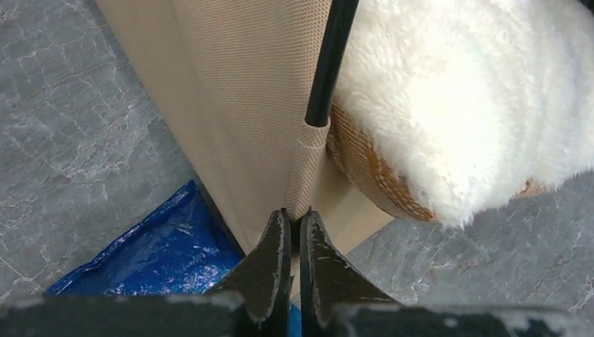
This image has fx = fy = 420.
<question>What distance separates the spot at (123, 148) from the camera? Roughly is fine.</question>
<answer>The spot at (123, 148) sits about 0.31 m away.</answer>
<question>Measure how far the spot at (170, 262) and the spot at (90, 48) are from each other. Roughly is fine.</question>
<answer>Roughly 0.19 m.</answer>
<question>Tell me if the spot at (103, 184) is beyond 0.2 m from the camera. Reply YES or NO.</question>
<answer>YES</answer>
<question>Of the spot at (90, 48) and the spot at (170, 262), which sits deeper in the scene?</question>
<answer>The spot at (90, 48) is more distant.</answer>
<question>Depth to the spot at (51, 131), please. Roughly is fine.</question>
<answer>Around 0.31 m.</answer>
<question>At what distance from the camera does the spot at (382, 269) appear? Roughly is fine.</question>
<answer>The spot at (382, 269) sits about 0.30 m away.</answer>
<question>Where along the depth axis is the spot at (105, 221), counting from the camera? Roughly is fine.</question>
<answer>About 0.29 m.</answer>
